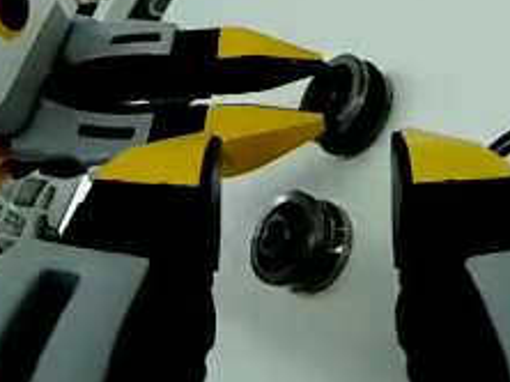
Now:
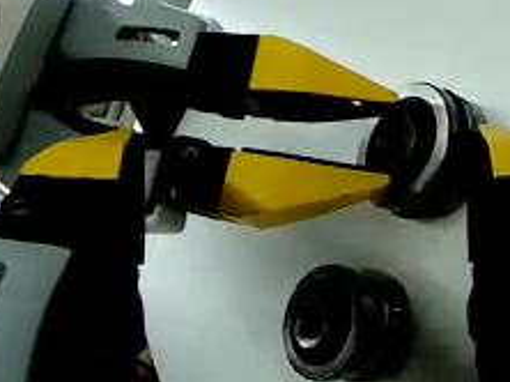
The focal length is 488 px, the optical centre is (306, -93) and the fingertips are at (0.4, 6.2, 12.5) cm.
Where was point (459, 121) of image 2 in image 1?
[371, 81]
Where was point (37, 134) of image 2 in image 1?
[47, 119]
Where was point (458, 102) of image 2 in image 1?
[372, 69]
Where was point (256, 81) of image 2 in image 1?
[221, 54]
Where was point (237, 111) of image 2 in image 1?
[210, 89]
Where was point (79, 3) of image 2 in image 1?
[77, 25]
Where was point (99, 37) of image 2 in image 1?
[97, 45]
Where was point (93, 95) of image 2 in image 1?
[95, 85]
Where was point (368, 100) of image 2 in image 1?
[302, 59]
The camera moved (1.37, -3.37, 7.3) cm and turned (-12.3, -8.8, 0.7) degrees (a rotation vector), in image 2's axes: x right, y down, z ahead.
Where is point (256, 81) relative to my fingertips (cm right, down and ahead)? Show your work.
Match in image 1: (221, 54)
Lens distortion: small
Corrected for the turn = (221, 54) rotated by (12.3, 8.8, -0.7) degrees = (300, -56)
Disparity in y = -56 - 81 = -137 px
Pixels from centre = -56 - (-93) = 37 px
Depth = (focal length · move down - pixels from centre · move ahead) / disparity = (488 · (-3.37) - 37 · 7.3) / (-137) = (-1644.56 - 270.1) / (-137) = -1914.66 / (-137) = 14.0 cm
Right of the camera ≈ -1.5 cm
Down from the camera ≈ 5.2 cm
Offset = (right, down, depth) - fingertips = (-1.5, 5.2, 14.0) - (0.4, 6.2, 12.5) = (-1.9, -1.0, 1.5) cm
Between the fingers? maybe
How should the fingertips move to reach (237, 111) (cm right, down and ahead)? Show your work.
Match in image 1: (210, 89)
Lens distortion: large, but it has little effect on this depth
Corrected for the turn = (210, 89) rotated by (12.3, 8.8, -0.7) degrees = (291, -25)
Disparity in y = -25 - 111 = -136 px
Pixels from centre = -25 - (-93) = 68 px
Depth = (focal length · move down - pixels from centre · move ahead) / disparity = (488 · (-3.37) - 68 · 7.3) / (-136) = (-1644.56 - 496.4) / (-136) = -2140.96 / (-136) = 15.7 cm
Right of the camera ≈ -2.4 cm
Down from the camera ≈ 7.1 cm
Offset = (right, down, depth) - fingertips = (-2.4, 7.1, 15.7) - (0.4, 6.2, 12.5) = (-2.8, 0.9, 3.2) cm
Between the fingers? no
